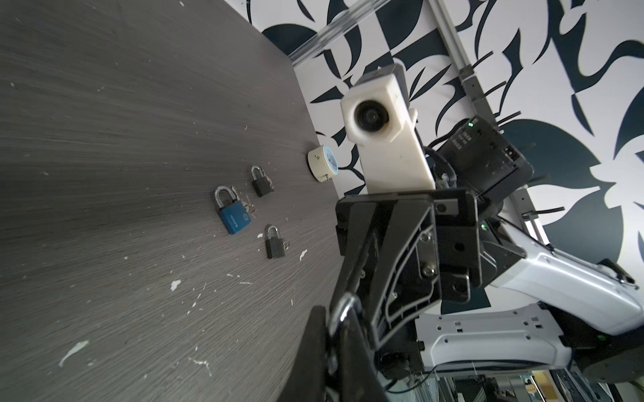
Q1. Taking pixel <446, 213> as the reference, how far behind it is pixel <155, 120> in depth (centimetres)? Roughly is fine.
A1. By about 12 centimetres.

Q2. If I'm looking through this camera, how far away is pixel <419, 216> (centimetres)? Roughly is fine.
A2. Maybe 13 centimetres.

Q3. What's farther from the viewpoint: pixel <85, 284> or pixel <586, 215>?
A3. Pixel <586, 215> is the more distant one.

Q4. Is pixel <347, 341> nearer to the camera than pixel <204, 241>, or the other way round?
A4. Pixel <347, 341> is nearer.

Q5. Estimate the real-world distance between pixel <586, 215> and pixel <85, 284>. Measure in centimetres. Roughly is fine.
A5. approx 87 centimetres

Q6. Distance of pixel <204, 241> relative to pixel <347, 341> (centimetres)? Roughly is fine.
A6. That's roughly 25 centimetres.

